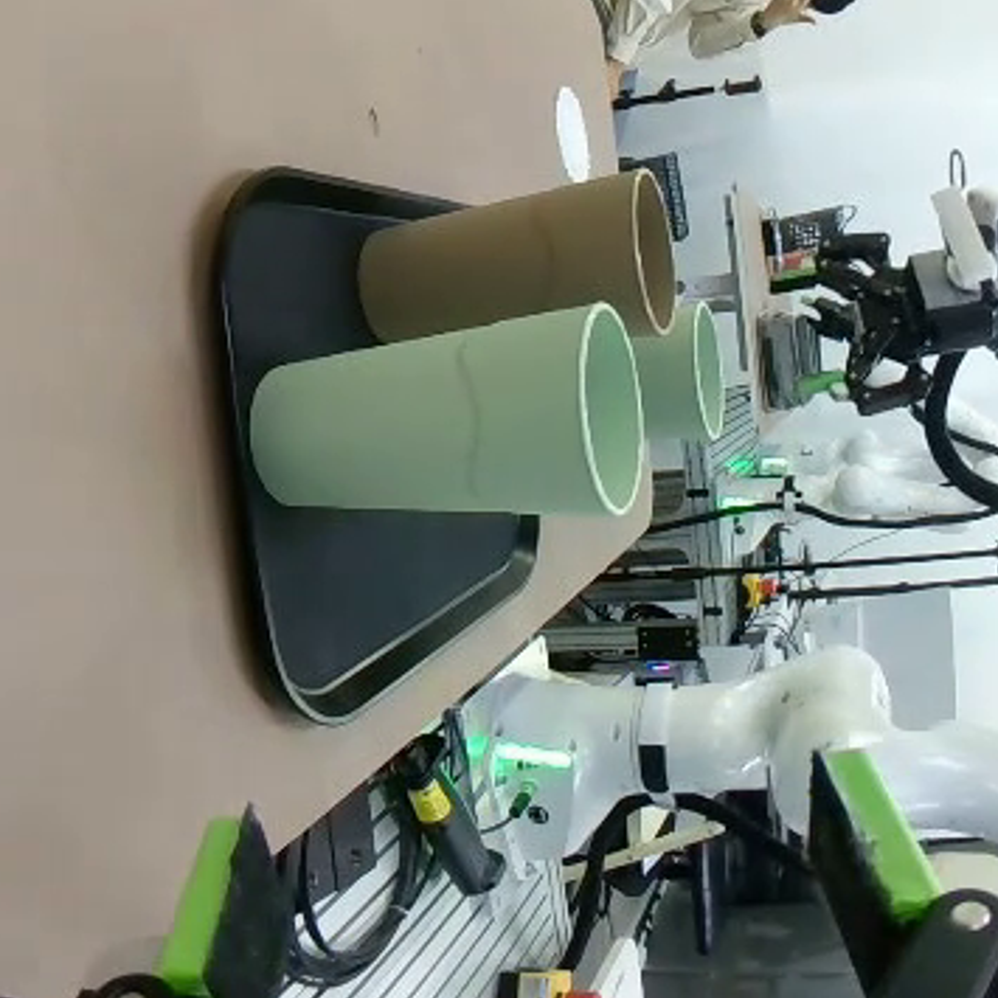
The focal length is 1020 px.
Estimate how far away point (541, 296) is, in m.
0.499
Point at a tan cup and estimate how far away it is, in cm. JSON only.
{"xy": [574, 245], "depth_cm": 48.6}
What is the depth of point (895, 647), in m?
2.500
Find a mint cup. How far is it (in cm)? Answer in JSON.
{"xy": [513, 414], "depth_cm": 38.4}
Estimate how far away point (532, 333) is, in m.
0.394
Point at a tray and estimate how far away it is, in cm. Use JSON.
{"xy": [358, 591], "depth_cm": 50.9}
